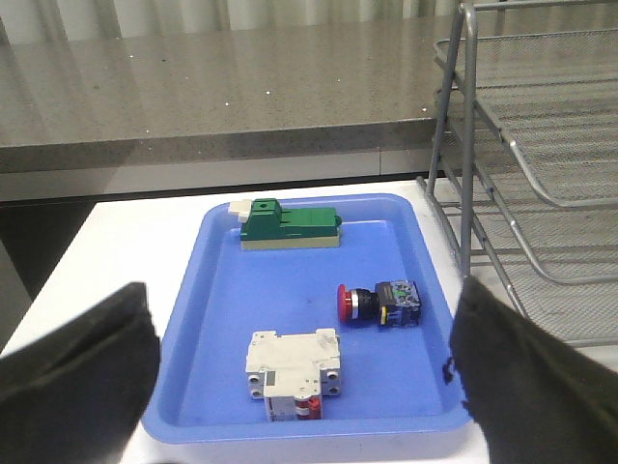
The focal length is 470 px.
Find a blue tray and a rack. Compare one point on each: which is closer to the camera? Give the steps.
Blue tray: at (237, 292), depth ≈ 51.2 cm
Rack: at (550, 152), depth ≈ 41.1 cm
Comparison: 41.1 < 51.2
Answer: rack
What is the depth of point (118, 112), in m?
0.730
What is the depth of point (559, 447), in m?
0.074
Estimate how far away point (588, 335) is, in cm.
43.2
